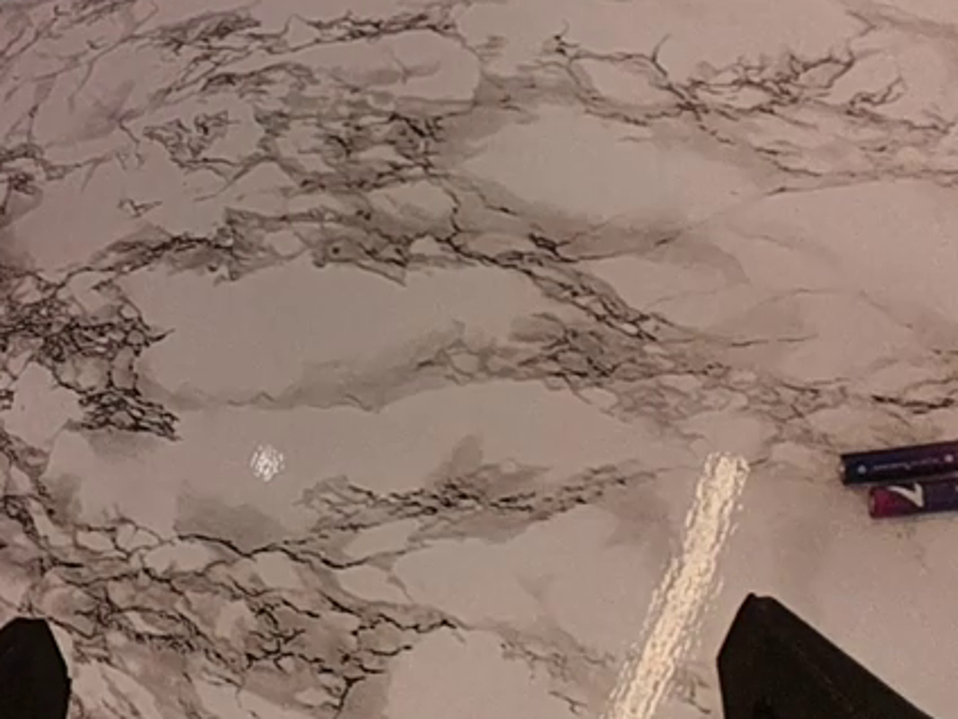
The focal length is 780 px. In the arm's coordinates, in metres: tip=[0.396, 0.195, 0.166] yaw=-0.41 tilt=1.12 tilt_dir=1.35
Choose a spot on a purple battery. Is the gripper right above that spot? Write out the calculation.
Purple battery: at (922, 460)
Spot straight below the gripper: (573, 708)
Offset right in the picture: about 0.124 m
Offset up in the picture: about 0.055 m
Picture right, in the arm's axes = (cos(yaw), sin(yaw)) = (cos(-0.41), sin(-0.41)) = (0.917, -0.399)
Picture up, in the arm's axes = (-sin(yaw), cos(yaw)) = (0.399, 0.917)
Move = offset right * picture right + offset up * picture up = 0.124 * (0.917, -0.399) + 0.055 * (0.399, 0.917) = (0.136, 0.001) m
New position = tip + move = (0.396, 0.195) + (0.136, 0.001) = (0.532, 0.196) m
Length of the move = sqrt(0.136^2 + 0.001^2) = 0.136 m
Lined up (within 0.02 m)? 0.136 >= 0.02, so no
